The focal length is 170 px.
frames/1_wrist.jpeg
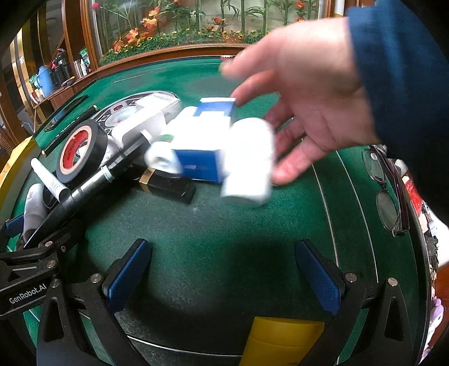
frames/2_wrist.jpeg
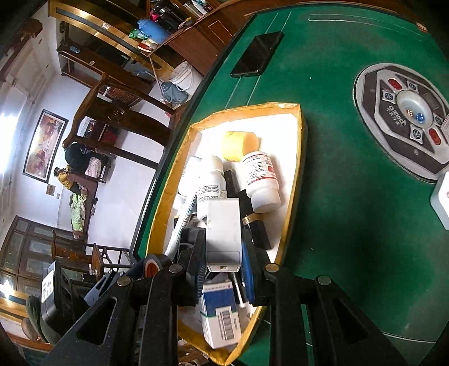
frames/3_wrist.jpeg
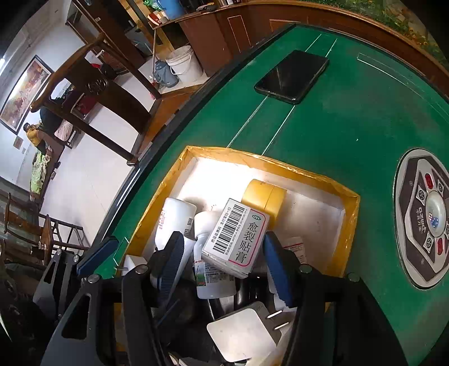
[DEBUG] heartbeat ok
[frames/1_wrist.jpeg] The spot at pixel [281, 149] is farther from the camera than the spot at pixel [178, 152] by 3.4 centimetres.
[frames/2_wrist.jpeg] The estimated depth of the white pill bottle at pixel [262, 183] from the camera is 16.4 centimetres.
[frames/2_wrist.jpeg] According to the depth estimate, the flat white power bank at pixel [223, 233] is 11.1 centimetres from the camera.
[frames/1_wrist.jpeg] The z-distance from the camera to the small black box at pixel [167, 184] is 12.6 centimetres.
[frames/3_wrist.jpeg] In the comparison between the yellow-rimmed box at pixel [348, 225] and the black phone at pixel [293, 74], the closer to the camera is the yellow-rimmed box.
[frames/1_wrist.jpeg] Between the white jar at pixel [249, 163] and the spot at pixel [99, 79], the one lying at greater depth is the spot at pixel [99, 79].
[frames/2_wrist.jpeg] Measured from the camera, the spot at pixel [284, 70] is 22.6 centimetres away.
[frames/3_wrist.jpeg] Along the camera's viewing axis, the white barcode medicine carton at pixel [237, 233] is 11.7 centimetres out.
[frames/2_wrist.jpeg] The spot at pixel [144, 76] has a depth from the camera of 273.8 centimetres.
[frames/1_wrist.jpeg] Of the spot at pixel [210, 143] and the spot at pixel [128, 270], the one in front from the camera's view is the spot at pixel [128, 270].
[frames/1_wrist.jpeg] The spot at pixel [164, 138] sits 13.2 centimetres from the camera.
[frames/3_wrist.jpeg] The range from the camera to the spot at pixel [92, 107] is 256.5 centimetres.
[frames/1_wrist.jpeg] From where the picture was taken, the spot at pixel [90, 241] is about 11.0 centimetres away.
